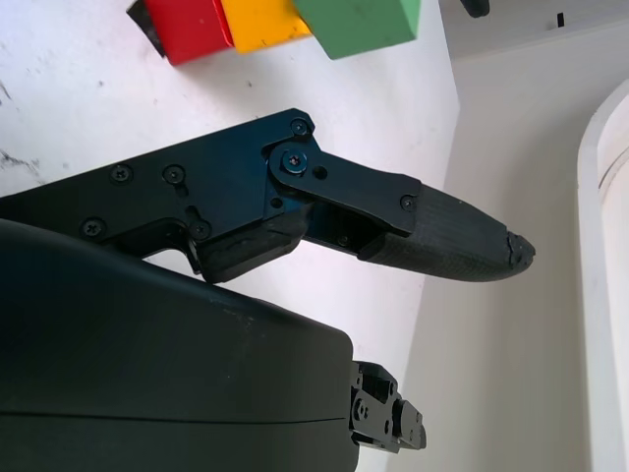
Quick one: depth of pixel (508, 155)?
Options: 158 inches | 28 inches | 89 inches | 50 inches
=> 50 inches
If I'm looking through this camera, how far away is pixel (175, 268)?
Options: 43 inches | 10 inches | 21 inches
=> 10 inches
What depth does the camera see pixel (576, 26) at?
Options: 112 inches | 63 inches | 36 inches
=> 63 inches
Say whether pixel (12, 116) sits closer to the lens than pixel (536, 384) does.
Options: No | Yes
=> Yes
